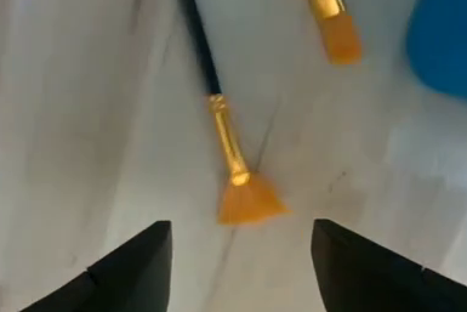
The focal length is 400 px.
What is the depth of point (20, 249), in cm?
13.9
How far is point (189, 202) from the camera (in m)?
0.141
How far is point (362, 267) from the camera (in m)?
0.078
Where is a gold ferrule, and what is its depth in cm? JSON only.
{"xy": [217, 102], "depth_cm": 13.3}
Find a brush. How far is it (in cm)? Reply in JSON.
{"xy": [332, 17], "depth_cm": 13.0}
